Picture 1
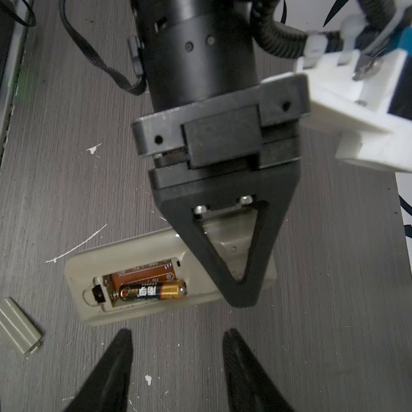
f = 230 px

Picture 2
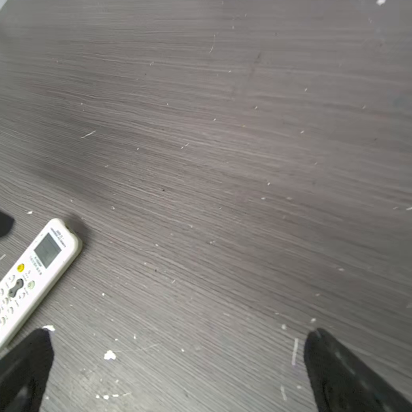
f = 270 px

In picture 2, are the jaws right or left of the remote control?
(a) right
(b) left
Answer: (a) right
